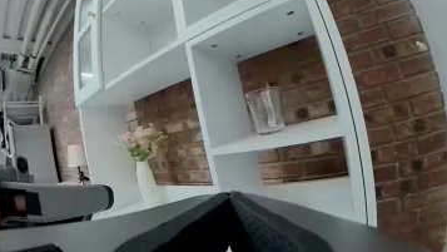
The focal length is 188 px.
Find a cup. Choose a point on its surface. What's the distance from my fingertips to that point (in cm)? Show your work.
Where the fingertips would meet: pixel (218, 189), depth ≈ 10.7 cm
Cup: pixel (265, 110), depth ≈ 39.6 cm
Forward = object depth − fingertip depth = 39.6 − 10.7 = 28.9 cm
Right of the fingertips ≈ 8.4 cm
Down from the fingertips ≈ -2.9 cm
Straight-line distance = √(forward² + right² + down²) = √(28.9² + 8.4² + (-2.9)²) = 30.2 cm
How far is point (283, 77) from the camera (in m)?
0.620
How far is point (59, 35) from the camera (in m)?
2.005
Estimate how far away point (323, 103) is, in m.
0.559
